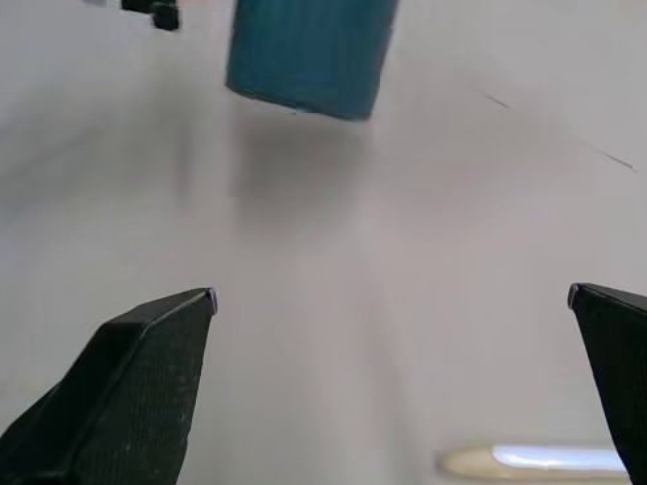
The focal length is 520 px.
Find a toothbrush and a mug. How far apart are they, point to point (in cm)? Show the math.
Toothbrush: at (538, 461), depth ≈ 19.1 cm
Mug: at (316, 24), depth ≈ 20.6 cm
Gap in the image plane ≈ 18.9 cm
Depth gap = 20.6 - 19.1 = 1.5 cm
Distance = √(gap in the image plane² + depth gap²) = √(18.9² + 1.5²) = 19.0 cm
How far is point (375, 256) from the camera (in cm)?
26.7
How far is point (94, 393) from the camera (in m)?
0.062
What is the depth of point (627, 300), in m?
0.085
